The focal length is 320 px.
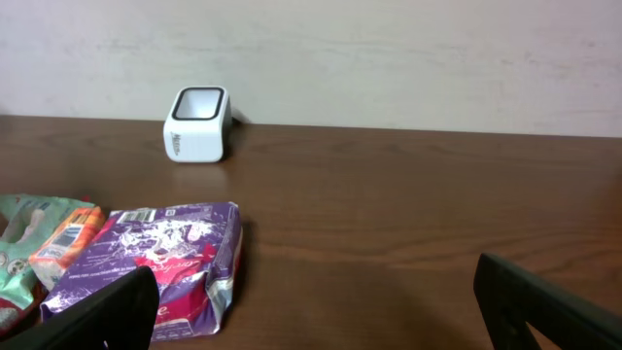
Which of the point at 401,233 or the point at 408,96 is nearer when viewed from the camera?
the point at 401,233

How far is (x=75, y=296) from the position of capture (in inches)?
8.38

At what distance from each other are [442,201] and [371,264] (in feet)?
0.506

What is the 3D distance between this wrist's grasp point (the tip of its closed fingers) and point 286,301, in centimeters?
20.3

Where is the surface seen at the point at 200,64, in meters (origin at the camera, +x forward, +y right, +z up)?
(0.569, -0.195, 0.197)

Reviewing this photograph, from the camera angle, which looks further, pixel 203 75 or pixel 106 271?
pixel 203 75

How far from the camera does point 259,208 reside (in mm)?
396

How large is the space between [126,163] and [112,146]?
8.3cm

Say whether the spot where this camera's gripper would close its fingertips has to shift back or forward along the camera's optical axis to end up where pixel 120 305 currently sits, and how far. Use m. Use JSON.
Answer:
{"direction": "back", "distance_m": 0.018}

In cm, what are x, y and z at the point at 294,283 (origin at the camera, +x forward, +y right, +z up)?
(29.7, -1.3, -10.4)

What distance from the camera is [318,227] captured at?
365 millimetres

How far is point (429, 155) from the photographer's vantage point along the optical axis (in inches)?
20.38

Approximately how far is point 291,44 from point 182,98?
20.3 centimetres

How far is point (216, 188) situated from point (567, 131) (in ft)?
2.072

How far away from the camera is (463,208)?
0.395 meters

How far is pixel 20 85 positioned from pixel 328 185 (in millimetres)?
649

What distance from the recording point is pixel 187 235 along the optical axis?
255 mm

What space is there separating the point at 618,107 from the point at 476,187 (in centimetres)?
35.6

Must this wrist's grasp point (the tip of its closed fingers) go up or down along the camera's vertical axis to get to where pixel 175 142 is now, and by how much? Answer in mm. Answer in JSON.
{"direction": "up", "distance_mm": 81}

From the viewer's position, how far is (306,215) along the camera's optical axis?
38.5 cm

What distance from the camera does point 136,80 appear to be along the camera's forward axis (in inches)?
23.36

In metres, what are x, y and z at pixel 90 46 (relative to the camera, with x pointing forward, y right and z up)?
(0.566, -0.394, 0.231)

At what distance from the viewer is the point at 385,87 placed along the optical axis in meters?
0.565

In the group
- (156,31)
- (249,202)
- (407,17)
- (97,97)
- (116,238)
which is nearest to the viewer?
(116,238)

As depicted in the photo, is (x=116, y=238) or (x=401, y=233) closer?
(x=116, y=238)

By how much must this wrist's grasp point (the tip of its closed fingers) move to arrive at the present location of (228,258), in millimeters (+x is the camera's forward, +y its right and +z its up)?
(165, -65, -35)

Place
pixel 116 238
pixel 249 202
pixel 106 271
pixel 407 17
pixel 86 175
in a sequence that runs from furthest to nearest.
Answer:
1. pixel 407 17
2. pixel 86 175
3. pixel 249 202
4. pixel 116 238
5. pixel 106 271
